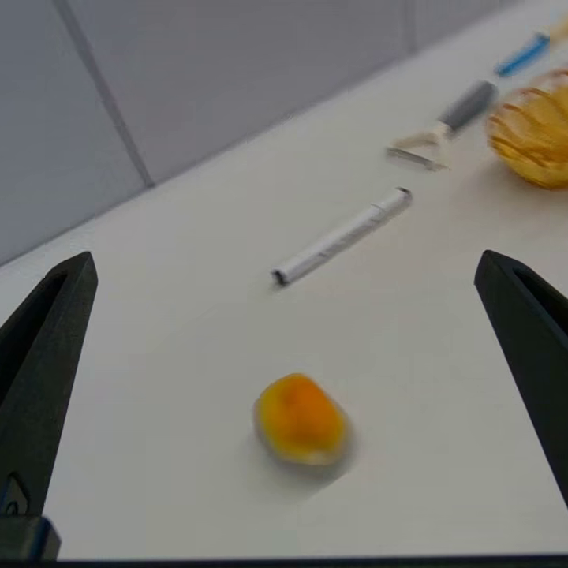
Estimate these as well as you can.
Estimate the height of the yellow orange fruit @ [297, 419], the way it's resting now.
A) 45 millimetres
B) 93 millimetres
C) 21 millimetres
A
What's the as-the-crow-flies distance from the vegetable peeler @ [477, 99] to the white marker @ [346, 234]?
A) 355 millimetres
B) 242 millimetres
B
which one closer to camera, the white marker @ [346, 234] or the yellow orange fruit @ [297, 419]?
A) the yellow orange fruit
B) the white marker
A
